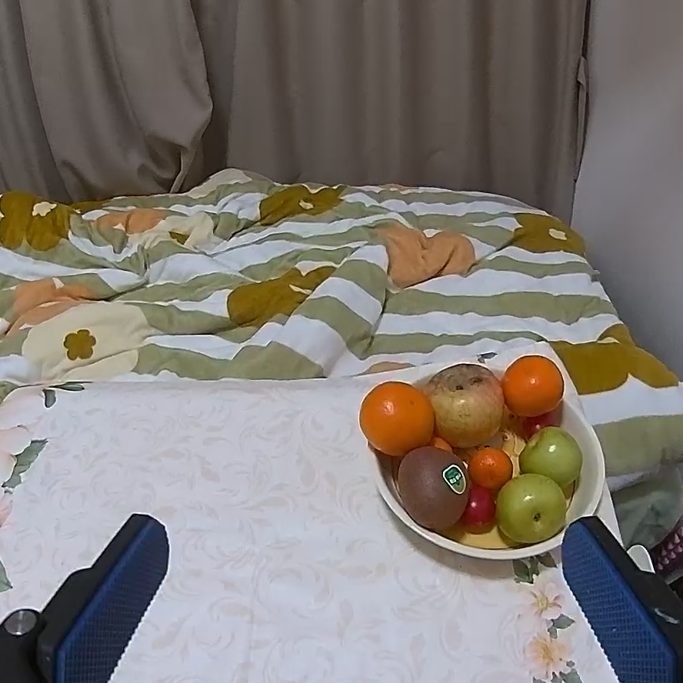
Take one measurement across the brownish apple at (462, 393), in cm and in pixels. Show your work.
True span ≈ 7.0 cm
Opposite edges: (452, 366), (482, 445)
Span in pixels = √((482 − 452)² + (445 − 366)²) = 85 px
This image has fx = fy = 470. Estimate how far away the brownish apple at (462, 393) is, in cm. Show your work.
Distance = focal length × true span / span in pixels = 470 × 7.0 / 85 = 38.7 cm
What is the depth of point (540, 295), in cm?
88.1
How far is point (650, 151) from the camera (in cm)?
83.7
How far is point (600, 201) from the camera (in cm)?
112.0
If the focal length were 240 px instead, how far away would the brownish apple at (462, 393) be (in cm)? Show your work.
Distance = focal length × true span / span in pixels = 240 × 7.0 / 85 = 19.8 cm
